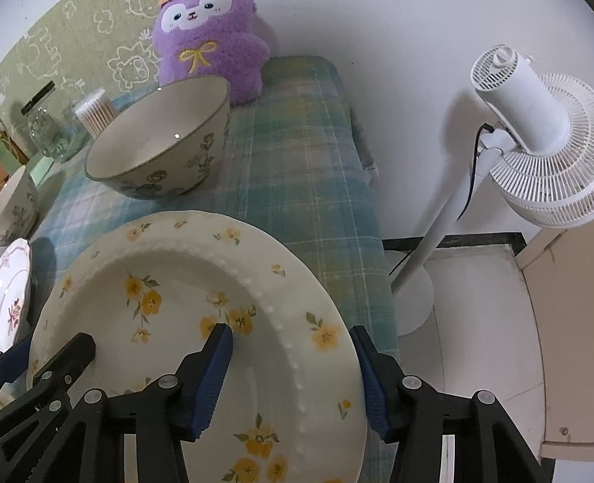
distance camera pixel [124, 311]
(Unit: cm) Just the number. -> 12.9
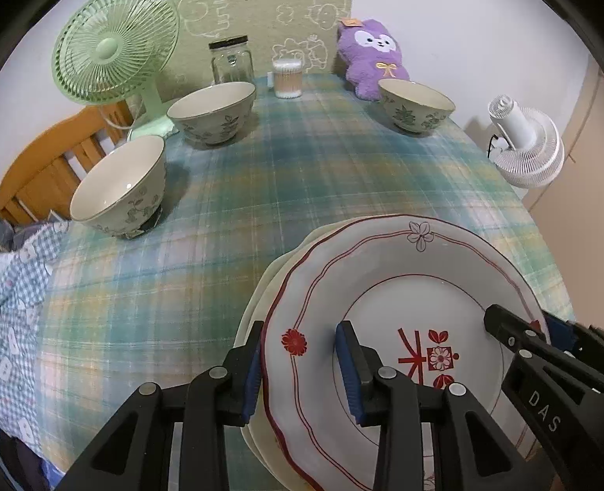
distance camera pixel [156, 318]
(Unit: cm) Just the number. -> 17.1
